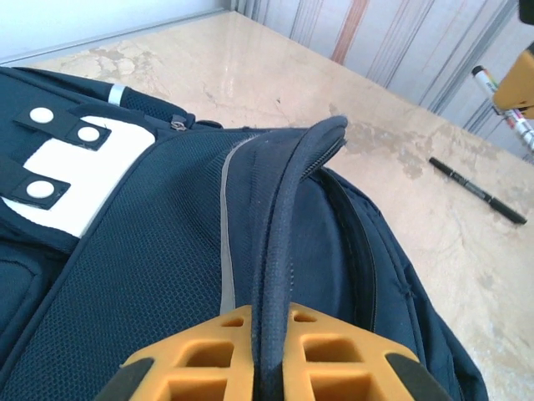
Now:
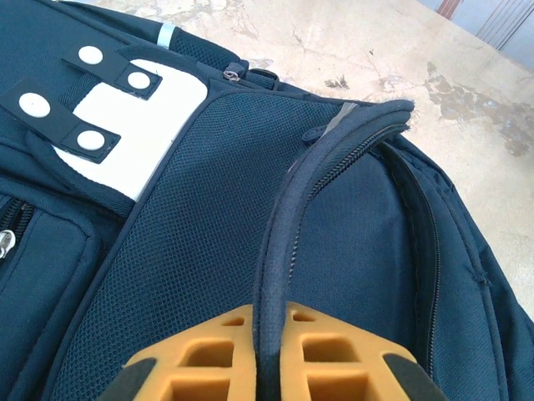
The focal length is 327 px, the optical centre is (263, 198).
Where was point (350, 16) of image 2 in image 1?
[255, 69]
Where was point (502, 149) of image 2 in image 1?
[402, 174]
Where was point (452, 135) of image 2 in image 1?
[359, 168]
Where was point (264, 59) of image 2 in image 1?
hidden
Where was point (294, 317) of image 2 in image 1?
on the gripper
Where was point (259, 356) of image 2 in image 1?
on the gripper
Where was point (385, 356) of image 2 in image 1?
on the gripper
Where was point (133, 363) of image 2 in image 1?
on the gripper
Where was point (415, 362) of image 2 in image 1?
on the gripper
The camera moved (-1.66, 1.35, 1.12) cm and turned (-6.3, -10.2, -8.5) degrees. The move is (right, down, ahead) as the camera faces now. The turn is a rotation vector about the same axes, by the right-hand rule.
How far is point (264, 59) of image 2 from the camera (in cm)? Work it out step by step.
In image 1: hidden, so can't triangulate
Depth by eye ≈ 38.7 cm
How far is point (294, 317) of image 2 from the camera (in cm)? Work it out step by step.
In image 1: it moves with the camera, so can't triangulate
Depth by eye ≈ 8.2 cm
